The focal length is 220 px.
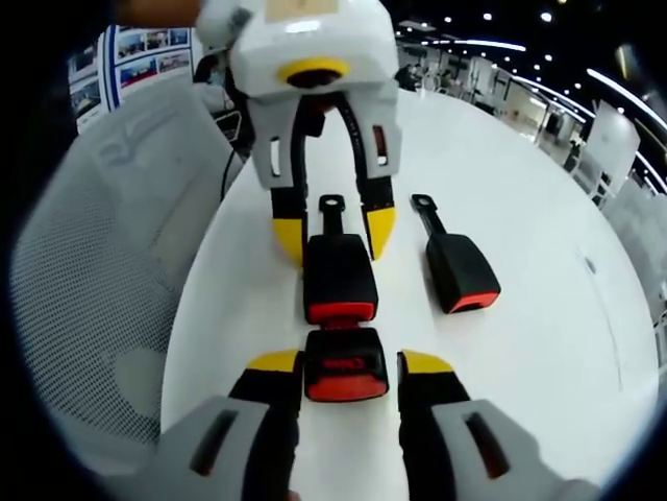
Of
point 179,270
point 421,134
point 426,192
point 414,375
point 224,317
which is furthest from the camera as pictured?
point 421,134

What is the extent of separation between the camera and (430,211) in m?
0.227

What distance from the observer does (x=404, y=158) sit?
32.4 centimetres

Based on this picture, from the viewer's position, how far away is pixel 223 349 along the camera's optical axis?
0.444 ft

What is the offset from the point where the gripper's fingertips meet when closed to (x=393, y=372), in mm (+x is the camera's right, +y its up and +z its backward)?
(32, -18, -7)

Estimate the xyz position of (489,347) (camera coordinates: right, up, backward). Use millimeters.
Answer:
(123, -75, -140)

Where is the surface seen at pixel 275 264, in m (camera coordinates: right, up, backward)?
(-0.056, -0.008, -0.185)

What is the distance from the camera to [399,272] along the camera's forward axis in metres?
0.185

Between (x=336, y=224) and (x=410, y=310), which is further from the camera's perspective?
(x=336, y=224)

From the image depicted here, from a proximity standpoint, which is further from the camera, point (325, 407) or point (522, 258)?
point (522, 258)

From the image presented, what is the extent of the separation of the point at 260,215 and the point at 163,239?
0.372 feet

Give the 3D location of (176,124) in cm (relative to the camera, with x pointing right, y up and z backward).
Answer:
(-21.3, 17.0, -18.8)

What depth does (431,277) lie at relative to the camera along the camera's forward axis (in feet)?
0.600

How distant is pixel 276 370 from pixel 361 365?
47 millimetres

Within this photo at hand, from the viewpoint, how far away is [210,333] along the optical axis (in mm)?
141

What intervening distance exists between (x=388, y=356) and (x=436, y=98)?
1323 mm

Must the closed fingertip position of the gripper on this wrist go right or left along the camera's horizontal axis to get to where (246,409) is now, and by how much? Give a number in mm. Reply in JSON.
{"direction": "left", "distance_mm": 35}

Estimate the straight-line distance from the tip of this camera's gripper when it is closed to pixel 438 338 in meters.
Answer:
0.074

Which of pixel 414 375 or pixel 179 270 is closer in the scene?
pixel 414 375

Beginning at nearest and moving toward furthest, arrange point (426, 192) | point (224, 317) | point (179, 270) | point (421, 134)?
point (224, 317), point (179, 270), point (426, 192), point (421, 134)

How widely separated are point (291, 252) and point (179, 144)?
22.0 centimetres

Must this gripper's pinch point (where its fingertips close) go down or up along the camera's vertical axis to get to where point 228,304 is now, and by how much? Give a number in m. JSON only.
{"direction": "up", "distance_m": 0.023}

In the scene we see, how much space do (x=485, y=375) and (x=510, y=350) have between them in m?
0.038

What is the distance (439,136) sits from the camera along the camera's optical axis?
0.430 meters

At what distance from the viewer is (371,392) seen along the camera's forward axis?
10.2 centimetres

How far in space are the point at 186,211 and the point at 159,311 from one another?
12.0 cm

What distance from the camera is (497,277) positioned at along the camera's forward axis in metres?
0.184
